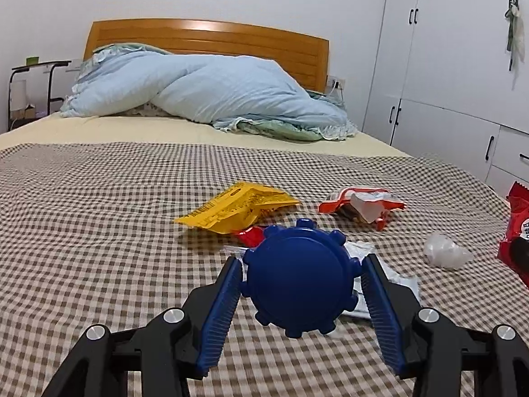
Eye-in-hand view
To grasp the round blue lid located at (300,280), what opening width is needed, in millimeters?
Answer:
45 mm
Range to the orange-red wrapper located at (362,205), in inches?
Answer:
16.7 in
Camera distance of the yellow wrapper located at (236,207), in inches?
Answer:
13.6 in
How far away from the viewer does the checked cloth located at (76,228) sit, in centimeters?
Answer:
28.1 cm
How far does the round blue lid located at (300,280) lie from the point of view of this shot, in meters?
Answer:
0.109 m
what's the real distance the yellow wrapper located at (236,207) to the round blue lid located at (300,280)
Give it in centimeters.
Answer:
25.0 cm
